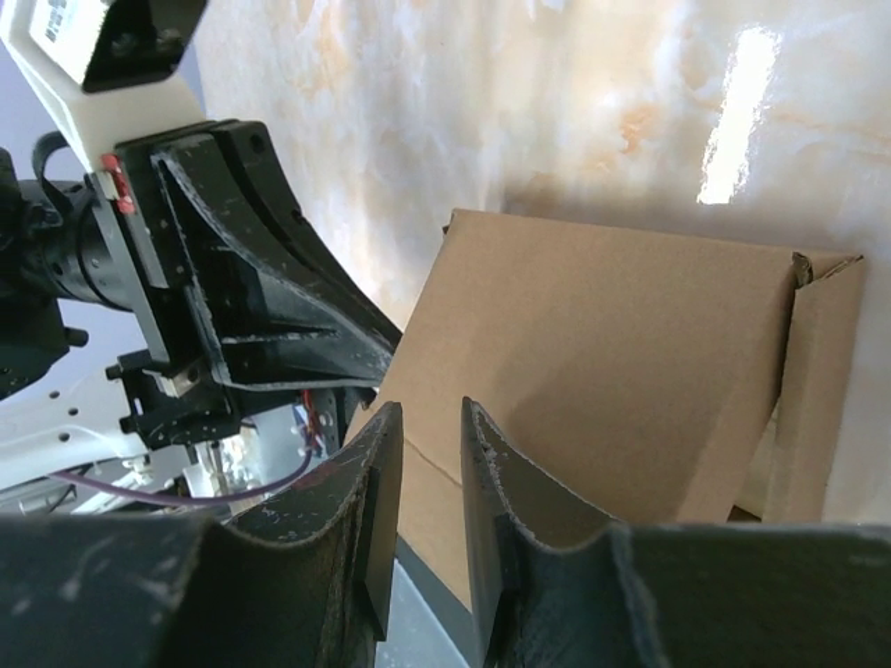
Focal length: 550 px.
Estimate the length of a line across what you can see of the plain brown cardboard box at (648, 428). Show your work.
True size ≈ 13.9 cm
Edges: (380, 398), (833, 450)
Size in the image = √((833 − 380)² + (450 − 398)²) = 456 px
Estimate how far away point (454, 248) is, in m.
0.195
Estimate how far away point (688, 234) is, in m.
0.155
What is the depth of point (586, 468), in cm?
13.6
